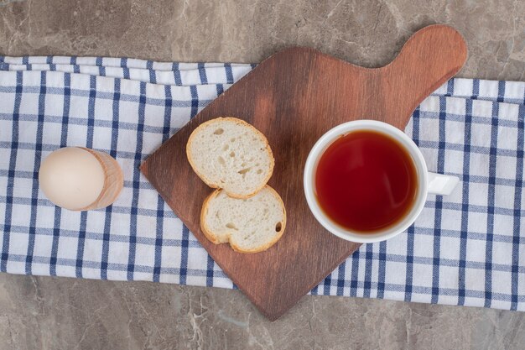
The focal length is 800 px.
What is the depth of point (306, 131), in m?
0.628
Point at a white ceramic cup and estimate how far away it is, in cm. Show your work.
Location: (421, 170)
Opposite edges: (304, 175), (454, 185)
Apparent size = sqrt((454 - 304)**2 + (185 - 175)**2) = 150 px
Real size ~ 11.1 cm
Depth = focal length * real size / apparent size = 800 * 11.1 / 150 = 59.2 cm
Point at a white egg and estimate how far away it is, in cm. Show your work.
Location: (71, 178)
Opposite edges: (40, 165), (101, 190)
Apparent size = sqrt((101 - 40)**2 + (190 - 165)**2) = 66 px
Real size ~ 4.8 cm
Depth = focal length * real size / apparent size = 800 * 4.8 / 66 = 58.2 cm
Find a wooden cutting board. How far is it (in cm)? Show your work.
Location: (292, 133)
Opposite edges: (211, 254), (433, 25)
Apparent size = sqrt((433 - 211)**2 + (254 - 25)**2) = 319 px
Real size ~ 25.2 cm
Depth = focal length * real size / apparent size = 800 * 25.2 / 319 = 63.2 cm
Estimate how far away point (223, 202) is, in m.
0.612
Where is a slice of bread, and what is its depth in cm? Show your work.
Location: (231, 156)
Opposite edges: (191, 133), (268, 179)
Apparent size = sqrt((268 - 191)**2 + (179 - 133)**2) = 90 px
Real size ~ 6.8 cm
Depth = focal length * real size / apparent size = 800 * 6.8 / 90 = 60.4 cm
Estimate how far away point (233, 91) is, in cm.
62.8
